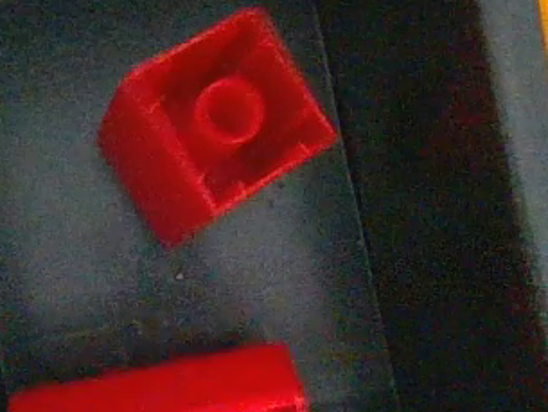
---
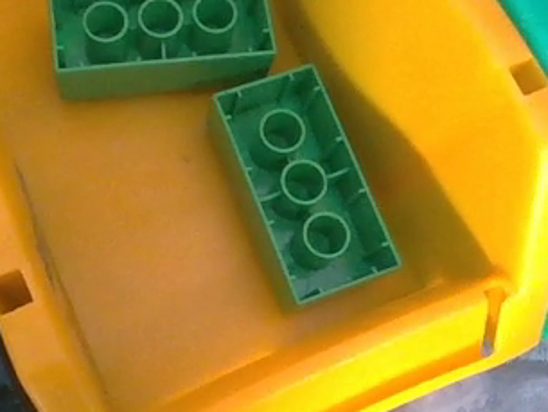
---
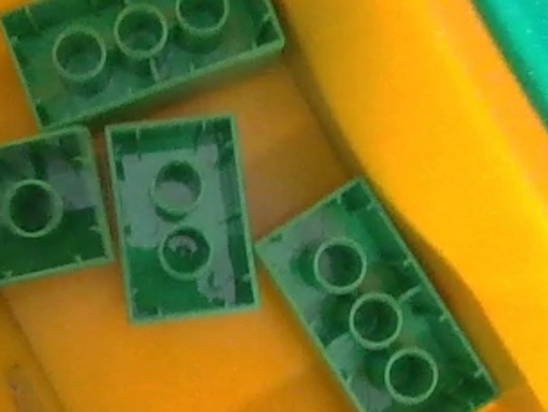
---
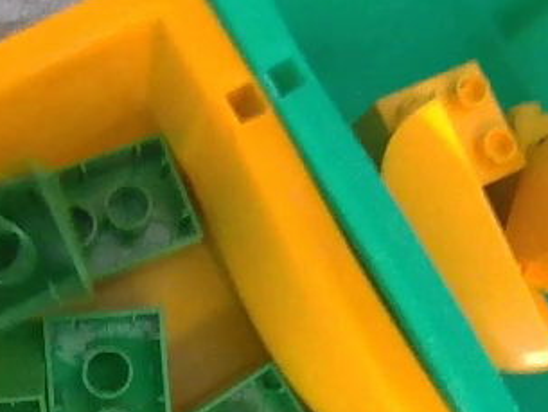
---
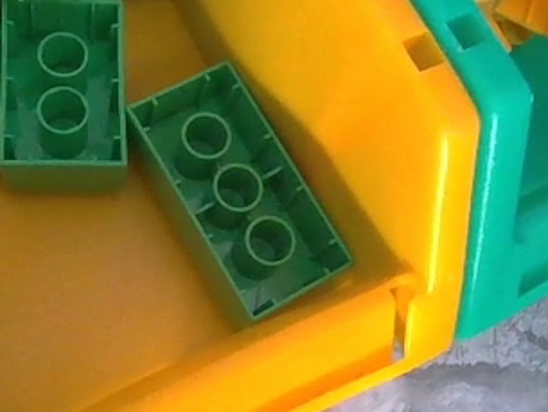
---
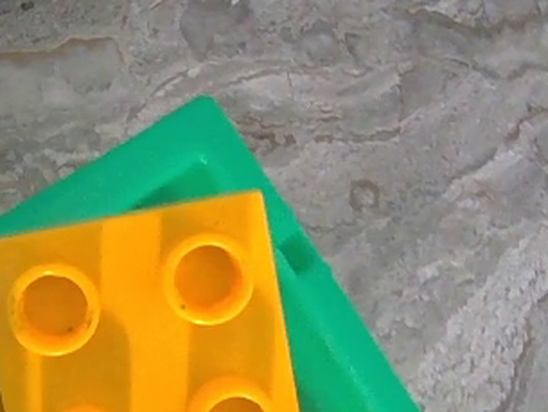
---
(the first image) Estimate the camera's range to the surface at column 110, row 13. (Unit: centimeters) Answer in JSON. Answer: {"estimate_cm": 18.0}
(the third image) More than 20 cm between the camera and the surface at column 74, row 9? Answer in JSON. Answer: {"estimate": false}
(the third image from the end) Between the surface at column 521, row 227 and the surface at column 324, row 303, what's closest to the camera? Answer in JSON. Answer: {"estimate": "surface at column 324, row 303"}
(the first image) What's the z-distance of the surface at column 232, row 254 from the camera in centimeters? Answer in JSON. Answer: {"estimate_cm": 18.2}
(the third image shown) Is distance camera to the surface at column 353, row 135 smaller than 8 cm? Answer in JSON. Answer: {"estimate": false}
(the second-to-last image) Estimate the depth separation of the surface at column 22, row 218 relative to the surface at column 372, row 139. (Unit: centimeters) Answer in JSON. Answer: {"estimate_cm": 2.7}
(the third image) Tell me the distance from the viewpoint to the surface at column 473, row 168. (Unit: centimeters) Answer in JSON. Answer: {"estimate_cm": 13.6}
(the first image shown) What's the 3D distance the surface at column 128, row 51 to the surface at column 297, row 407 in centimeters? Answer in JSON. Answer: {"estimate_cm": 9.8}
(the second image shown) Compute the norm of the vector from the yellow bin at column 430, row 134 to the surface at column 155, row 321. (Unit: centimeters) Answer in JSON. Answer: {"estimate_cm": 9.0}
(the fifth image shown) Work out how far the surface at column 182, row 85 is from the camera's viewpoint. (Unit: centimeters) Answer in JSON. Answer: {"estimate_cm": 18.6}
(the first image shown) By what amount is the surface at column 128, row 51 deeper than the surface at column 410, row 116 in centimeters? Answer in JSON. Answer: {"estimate_cm": 3.2}
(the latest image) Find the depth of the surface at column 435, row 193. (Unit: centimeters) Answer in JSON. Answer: {"estimate_cm": 27.3}
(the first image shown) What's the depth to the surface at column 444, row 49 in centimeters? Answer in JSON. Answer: {"estimate_cm": 13.0}
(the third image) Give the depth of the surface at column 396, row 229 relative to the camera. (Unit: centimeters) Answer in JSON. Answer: {"estimate_cm": 18.2}
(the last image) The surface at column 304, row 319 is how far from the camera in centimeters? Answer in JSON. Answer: {"estimate_cm": 13.5}
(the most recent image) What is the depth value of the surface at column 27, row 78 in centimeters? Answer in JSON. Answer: {"estimate_cm": 19.9}
